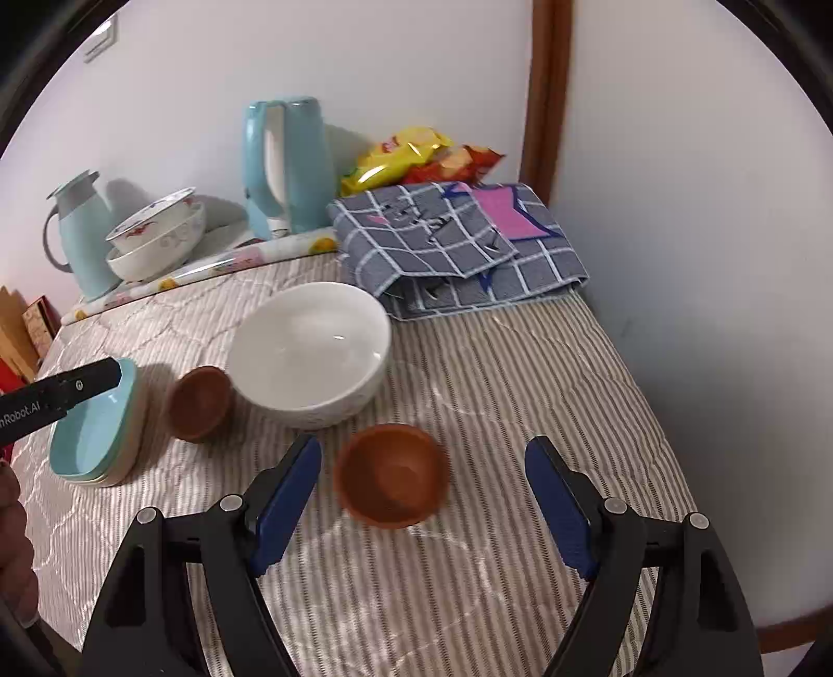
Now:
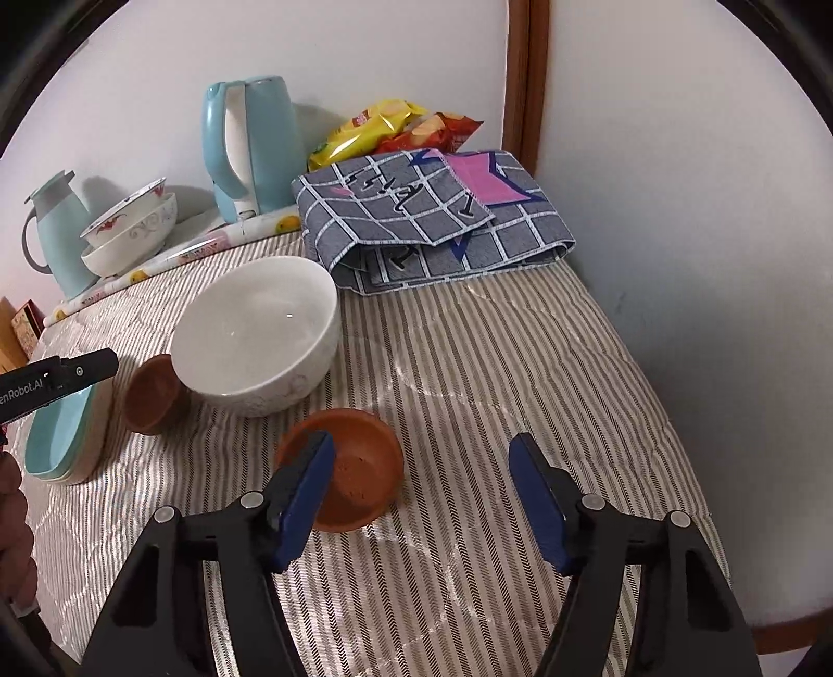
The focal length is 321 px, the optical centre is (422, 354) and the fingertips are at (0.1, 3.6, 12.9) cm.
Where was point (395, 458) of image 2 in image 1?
[436, 467]
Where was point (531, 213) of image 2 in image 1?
[550, 249]
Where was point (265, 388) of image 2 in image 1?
[329, 405]
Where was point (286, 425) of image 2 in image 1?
[336, 438]
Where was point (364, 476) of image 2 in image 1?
[409, 482]
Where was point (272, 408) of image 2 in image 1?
[328, 422]
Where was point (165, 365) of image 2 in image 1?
[213, 377]
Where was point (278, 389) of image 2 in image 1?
[340, 406]
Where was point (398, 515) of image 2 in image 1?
[439, 515]
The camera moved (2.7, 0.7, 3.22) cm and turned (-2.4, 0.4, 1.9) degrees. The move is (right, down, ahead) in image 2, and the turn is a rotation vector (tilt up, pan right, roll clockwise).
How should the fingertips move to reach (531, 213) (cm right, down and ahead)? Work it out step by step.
Match in image 1: (550, 249)
Lens distortion: too large to triangulate
Depth ≈ 29.4 cm
Right of the camera ≈ 11.1 cm
Down from the camera ≈ -14.4 cm
From the fingertips = (right, down, depth) - fingertips = (11.1, -14.4, 29.4) - (0.1, 3.6, 12.9) = (11.0, -18.0, 16.5) cm
If I closed now, would that point be between the fingertips? no
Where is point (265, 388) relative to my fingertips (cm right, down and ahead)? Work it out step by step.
Match in image 1: (329, 405)
Lens distortion: too large to triangulate
Depth ≈ 15.3 cm
Right of the camera ≈ -8.2 cm
Down from the camera ≈ 1.8 cm
From the fingertips = (right, down, depth) - fingertips = (-8.2, 1.8, 15.3) - (0.1, 3.6, 12.9) = (-8.3, -1.8, 2.4) cm
If I closed now, would that point be between the fingertips? no
